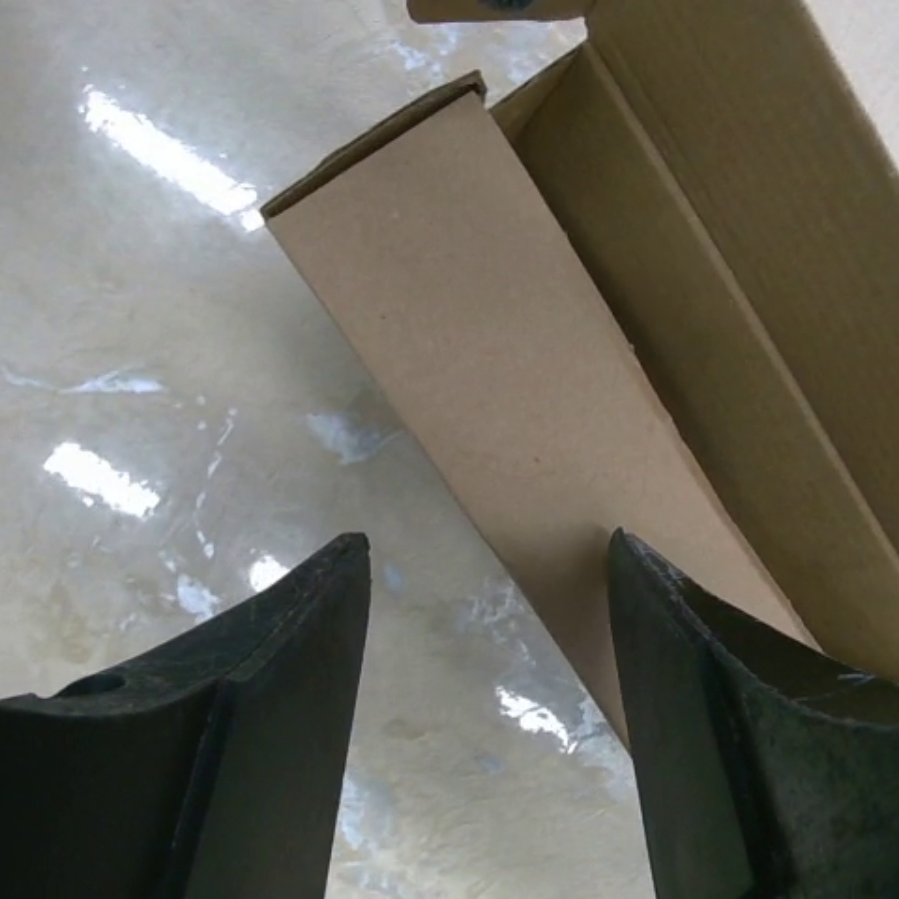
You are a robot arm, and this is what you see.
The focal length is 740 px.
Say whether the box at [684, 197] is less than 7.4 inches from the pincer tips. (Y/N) Y
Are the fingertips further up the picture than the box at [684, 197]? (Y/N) N
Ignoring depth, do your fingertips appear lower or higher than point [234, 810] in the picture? higher
